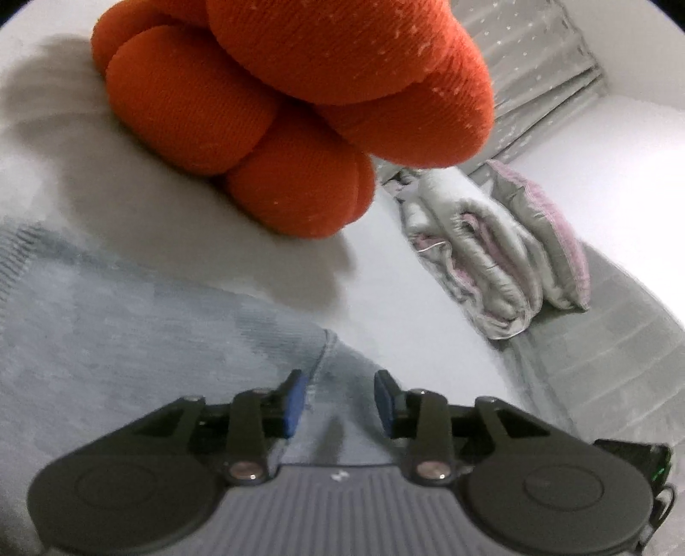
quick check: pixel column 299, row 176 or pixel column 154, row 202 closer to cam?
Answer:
pixel column 154, row 202
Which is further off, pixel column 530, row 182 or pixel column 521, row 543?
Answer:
pixel column 530, row 182
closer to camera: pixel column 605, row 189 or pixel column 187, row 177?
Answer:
pixel column 187, row 177
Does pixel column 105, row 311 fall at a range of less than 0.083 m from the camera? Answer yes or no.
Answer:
no
